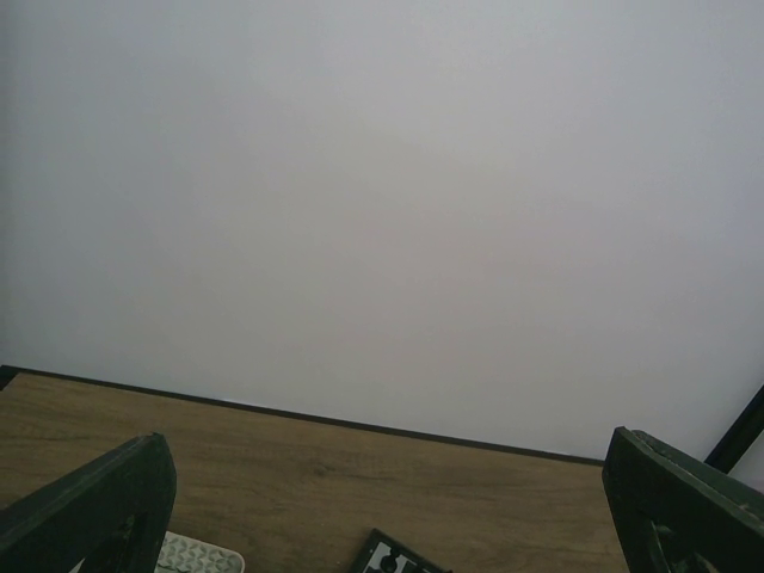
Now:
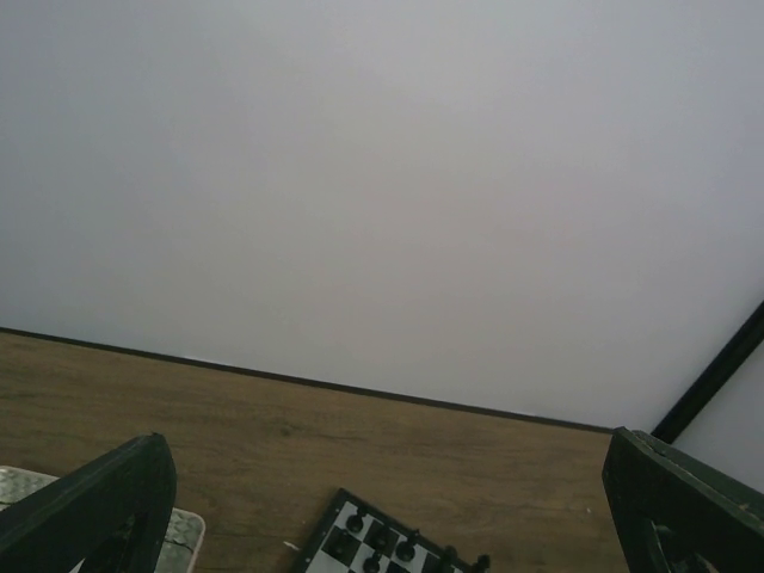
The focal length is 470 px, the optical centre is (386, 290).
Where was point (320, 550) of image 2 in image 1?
out of view
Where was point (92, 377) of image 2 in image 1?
[139, 420]
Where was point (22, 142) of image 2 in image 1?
[84, 207]
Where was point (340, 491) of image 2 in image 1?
[374, 531]
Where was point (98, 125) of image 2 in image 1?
[149, 189]
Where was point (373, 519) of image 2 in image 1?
[406, 560]
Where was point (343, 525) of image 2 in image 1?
[377, 566]
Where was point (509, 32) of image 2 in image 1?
[522, 88]
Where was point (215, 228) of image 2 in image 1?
[252, 277]
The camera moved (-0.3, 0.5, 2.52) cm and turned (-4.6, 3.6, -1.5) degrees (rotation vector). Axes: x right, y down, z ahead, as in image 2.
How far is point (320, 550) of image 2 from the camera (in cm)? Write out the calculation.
Match in image 1: out of view, so can't triangulate
Depth by eye ≈ 43.3 cm
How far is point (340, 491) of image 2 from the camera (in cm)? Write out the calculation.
Match in image 1: (374, 531)
Lens distortion: small
With the camera's turn undone = (374, 531) rotated by (4.6, -3.6, 1.5) degrees = (340, 485)
Parallax in y = 485 - 491 = -6 px, too small to triangulate
Depth by eye ≈ 50.1 cm
